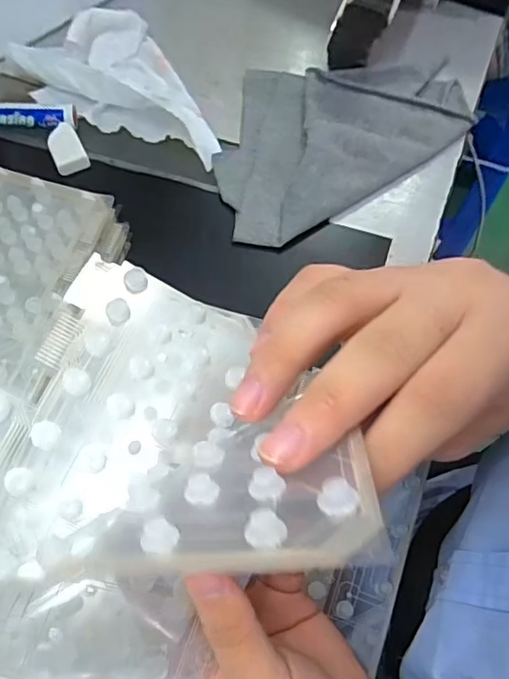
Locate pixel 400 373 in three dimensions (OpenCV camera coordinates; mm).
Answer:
(40, 14, 150)

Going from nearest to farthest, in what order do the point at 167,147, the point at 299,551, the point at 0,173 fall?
1. the point at 299,551
2. the point at 0,173
3. the point at 167,147

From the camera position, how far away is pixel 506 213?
2069 mm

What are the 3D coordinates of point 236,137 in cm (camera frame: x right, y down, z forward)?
(-2.1, -14.9, 46.3)

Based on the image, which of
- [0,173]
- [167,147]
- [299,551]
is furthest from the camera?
[167,147]

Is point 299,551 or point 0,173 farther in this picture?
point 0,173

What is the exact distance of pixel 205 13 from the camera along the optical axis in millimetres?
526

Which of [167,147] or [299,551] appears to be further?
[167,147]

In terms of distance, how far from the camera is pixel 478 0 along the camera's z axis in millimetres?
565

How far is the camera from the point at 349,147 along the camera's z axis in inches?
17.15

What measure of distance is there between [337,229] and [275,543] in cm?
33.1

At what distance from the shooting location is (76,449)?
0.17 meters

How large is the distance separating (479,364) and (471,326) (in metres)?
0.01

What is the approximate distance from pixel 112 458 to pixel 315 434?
3.14 inches

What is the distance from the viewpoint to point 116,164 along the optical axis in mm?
432

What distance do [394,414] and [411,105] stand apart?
38.9cm

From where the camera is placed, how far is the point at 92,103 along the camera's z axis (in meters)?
0.45

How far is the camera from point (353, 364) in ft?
0.49

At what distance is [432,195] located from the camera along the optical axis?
0.45 metres

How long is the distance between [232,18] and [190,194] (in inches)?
7.81

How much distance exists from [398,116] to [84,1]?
0.947 feet

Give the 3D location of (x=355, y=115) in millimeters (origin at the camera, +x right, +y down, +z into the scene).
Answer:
(72, -159, 465)
